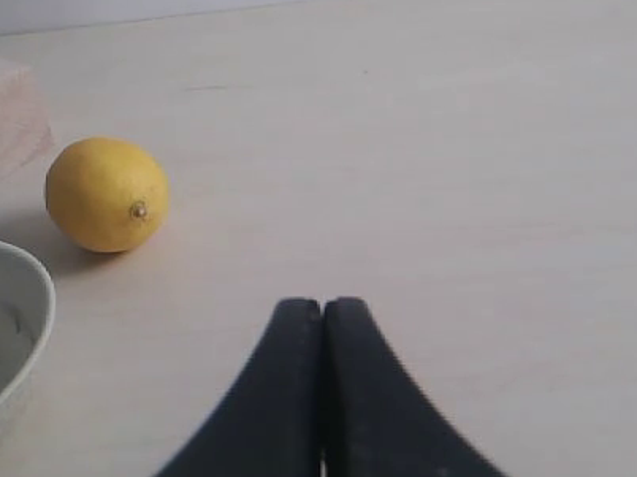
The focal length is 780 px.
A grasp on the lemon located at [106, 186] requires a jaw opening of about 2.4 in.
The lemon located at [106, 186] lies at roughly 15.3 in from the camera.
